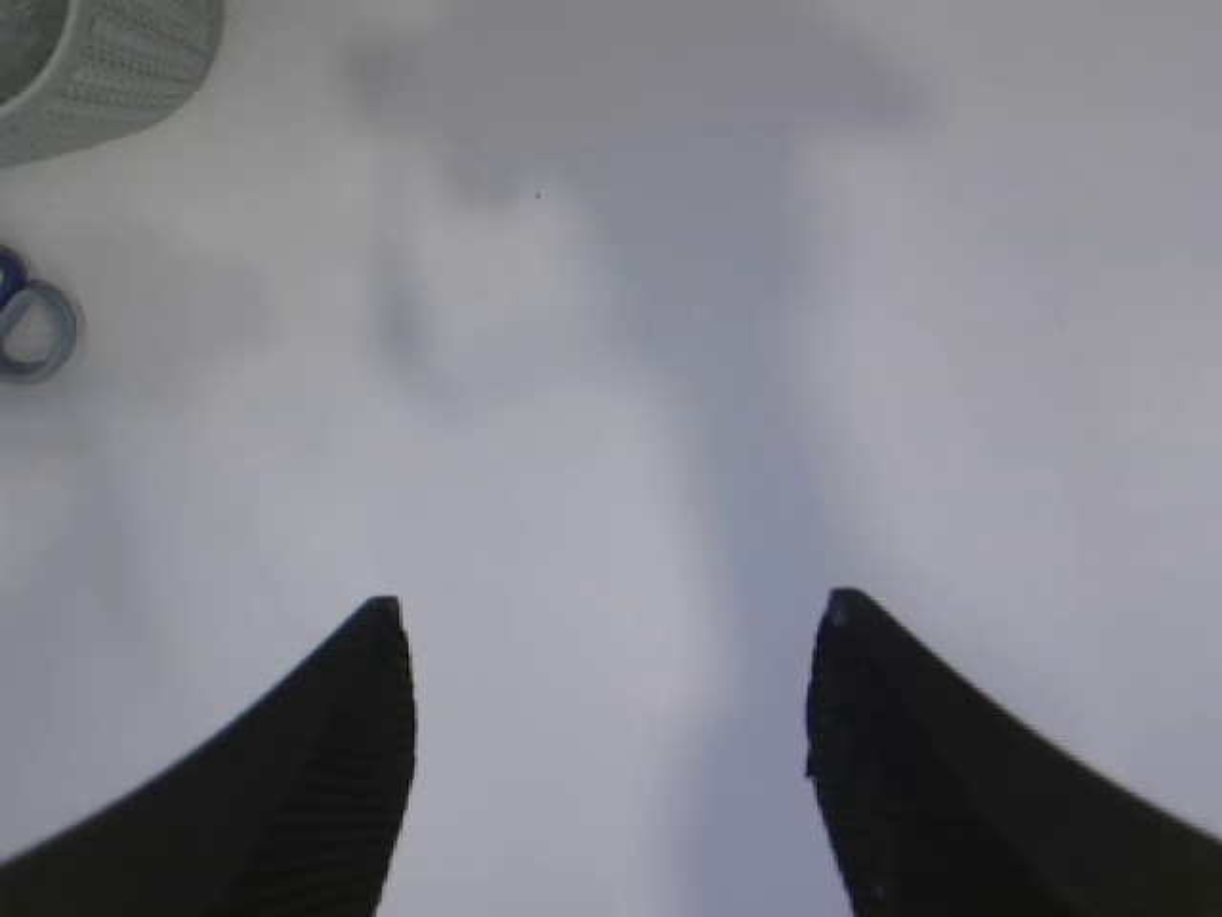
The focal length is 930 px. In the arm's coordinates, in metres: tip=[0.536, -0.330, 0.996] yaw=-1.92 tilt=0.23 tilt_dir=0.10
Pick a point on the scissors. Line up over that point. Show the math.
Scissors: pixel (23, 297)
Going straight down, the gripper lands at: (653, 370)
Error right in the image ≈ -0.210 m
Error up in the image ≈ 0.022 m
Image right, in the arm's axes = (cos(yaw), sin(yaw)) = (cos(-1.92), sin(-1.92)) = (-0.342, -0.940)
Image up, in the arm's axes = (-sin(yaw), cos(yaw)) = (0.940, -0.342)
Move = error right × image right + error up × image up = -0.210 × (-0.342, -0.940) + 0.022 × (0.940, -0.342) = (0.092, 0.190) m
Target = tip + move = (0.536, -0.330) + (0.092, 0.190) = (0.628, -0.140) m
Length of the move = √(0.092² + 0.190²) = 0.211 m
Lined up before the move (within 0.02 m)? 0.211 ≥ 0.02, so no
